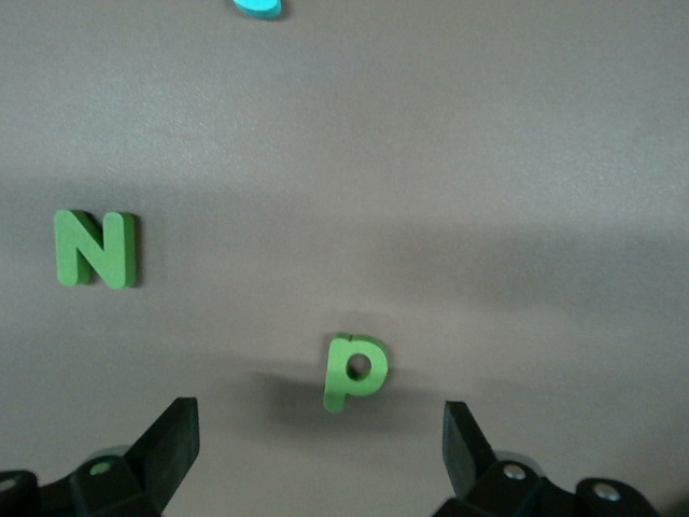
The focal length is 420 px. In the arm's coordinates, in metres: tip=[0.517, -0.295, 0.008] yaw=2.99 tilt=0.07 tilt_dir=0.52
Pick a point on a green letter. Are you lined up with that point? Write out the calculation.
Green letter: at (82, 247)
Where the gripper would land: (324, 409)
Offset right in the image ≈ -0.097 m
Offset up in the image ≈ 0.069 m
Image right, in the arm's axes = (cos(yaw), sin(yaw)) = (cos(2.99), sin(2.99)) = (-0.989, 0.151)
Image up, in the arm's axes = (-sin(yaw), cos(yaw)) = (-0.151, -0.989)
Move = offset right × image right + offset up × image up = -0.097 × (-0.989, 0.151) + 0.069 × (-0.151, -0.989) = (0.086, -0.083) m
Target = tip + move = (0.517, -0.295) + (0.086, -0.083) = (0.603, -0.378) m
Length of the move = √(0.086² + (-0.083)²) = 0.120 m
Lined up (within 0.02 m)? 0.120 ≥ 0.02, so no
